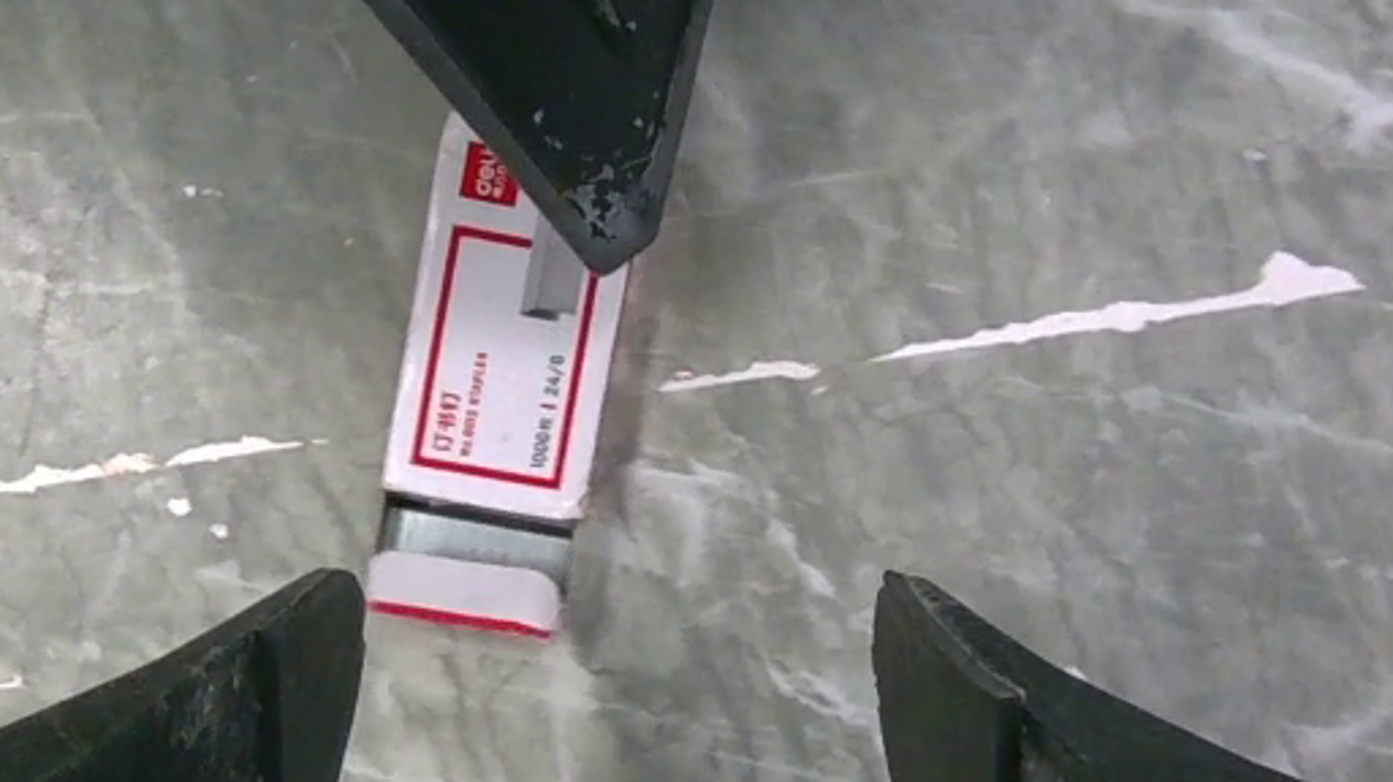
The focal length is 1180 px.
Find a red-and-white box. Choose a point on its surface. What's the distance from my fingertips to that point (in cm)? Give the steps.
Where the fingertips would meet: pixel (613, 604), depth ~ 14.9 cm
Red-and-white box: pixel (506, 365), depth ~ 20.9 cm
Forward = object depth - fingertip depth = 20.9 - 14.9 = 6.0 cm
Right of the fingertips ~ -2.1 cm
Down from the fingertips ~ -3.5 cm
Distance = sqrt(forward**2 + right**2 + down**2) = sqrt(6.0**2 + (-2.1)**2 + (-3.5)**2) = 7.3 cm
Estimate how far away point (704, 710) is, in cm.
23.0
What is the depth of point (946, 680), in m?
0.111
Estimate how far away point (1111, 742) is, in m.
0.089
